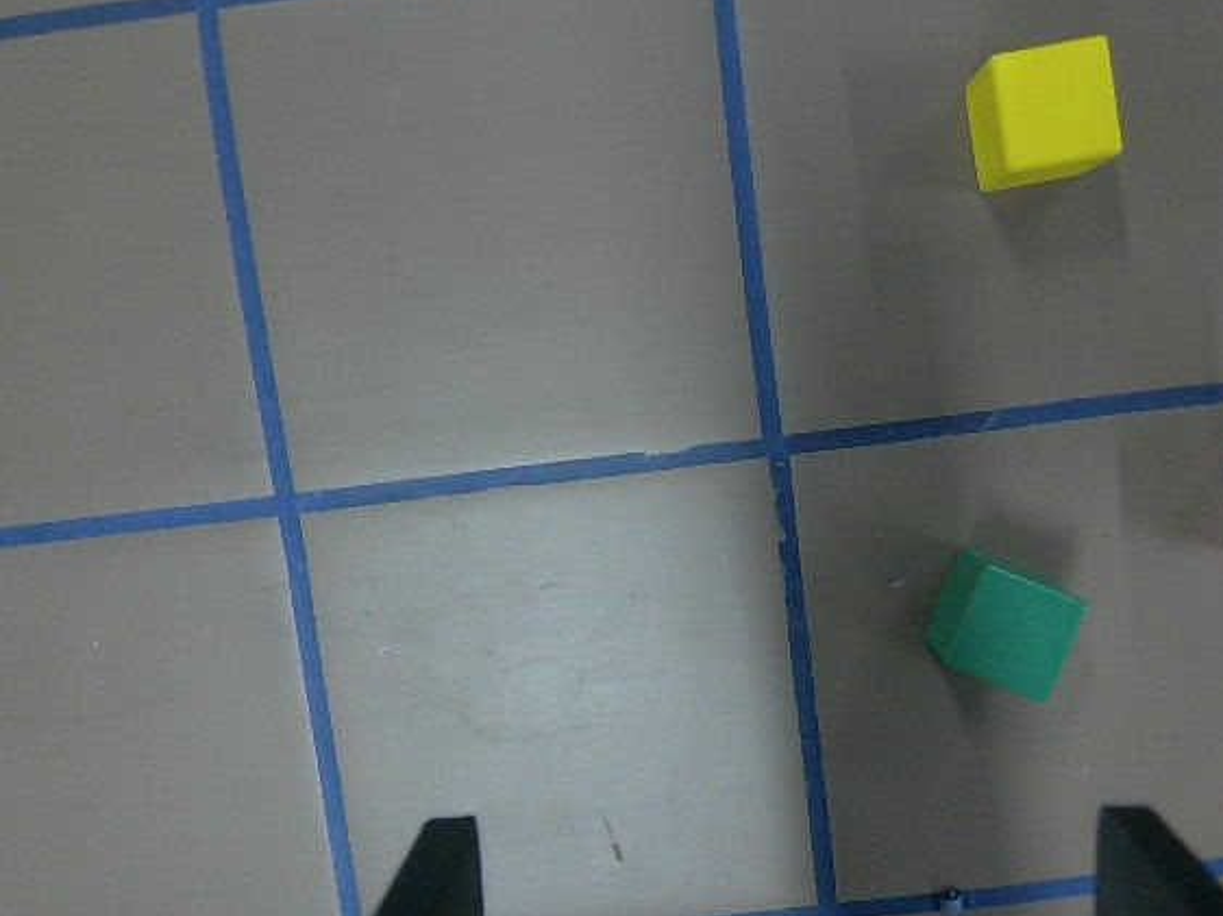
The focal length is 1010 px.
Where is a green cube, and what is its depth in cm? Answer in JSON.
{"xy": [1004, 629], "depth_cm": 45.2}
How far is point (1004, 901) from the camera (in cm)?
51.0
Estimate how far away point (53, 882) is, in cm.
51.3
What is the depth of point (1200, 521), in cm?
48.9
